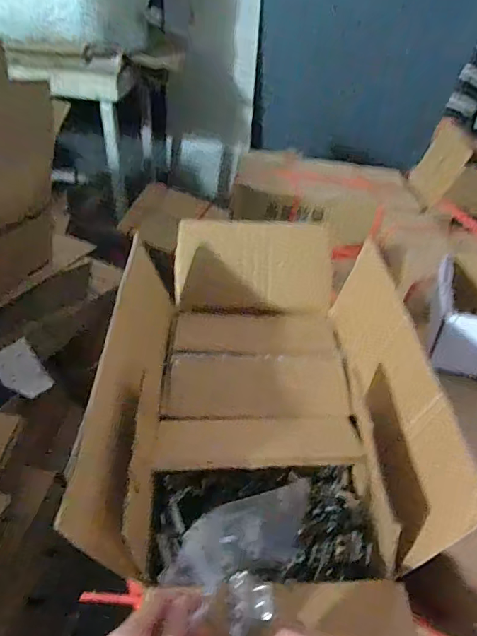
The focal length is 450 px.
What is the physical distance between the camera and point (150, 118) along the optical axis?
2701 millimetres

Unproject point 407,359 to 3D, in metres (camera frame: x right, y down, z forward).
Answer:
(0.206, 0.056, 0.547)

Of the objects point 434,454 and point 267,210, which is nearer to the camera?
point 434,454

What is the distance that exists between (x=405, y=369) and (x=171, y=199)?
2.005m

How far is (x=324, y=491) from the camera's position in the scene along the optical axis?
0.659m

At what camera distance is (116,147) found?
225.4 cm

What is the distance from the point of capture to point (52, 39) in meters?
2.120

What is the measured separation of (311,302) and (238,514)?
398mm

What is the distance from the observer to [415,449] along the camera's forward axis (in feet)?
1.566

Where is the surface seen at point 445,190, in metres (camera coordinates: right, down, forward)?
(0.542, -0.310, 1.272)

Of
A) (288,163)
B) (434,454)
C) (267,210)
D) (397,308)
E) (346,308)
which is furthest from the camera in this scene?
(288,163)

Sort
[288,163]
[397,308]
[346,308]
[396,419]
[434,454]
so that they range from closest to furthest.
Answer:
[434,454], [396,419], [397,308], [346,308], [288,163]

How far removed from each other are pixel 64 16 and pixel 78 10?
64mm

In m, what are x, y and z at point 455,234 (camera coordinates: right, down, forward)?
(0.529, -0.185, 1.159)

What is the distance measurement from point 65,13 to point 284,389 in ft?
6.722

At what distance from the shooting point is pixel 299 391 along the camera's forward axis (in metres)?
0.656

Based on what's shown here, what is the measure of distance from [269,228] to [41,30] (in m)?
1.796

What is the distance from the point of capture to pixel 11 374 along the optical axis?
90.5cm

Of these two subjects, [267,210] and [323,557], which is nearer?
[323,557]

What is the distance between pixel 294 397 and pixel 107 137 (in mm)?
1926

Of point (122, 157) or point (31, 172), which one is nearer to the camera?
point (31, 172)

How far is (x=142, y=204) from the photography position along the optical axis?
2325mm

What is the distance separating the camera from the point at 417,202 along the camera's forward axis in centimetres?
131.8
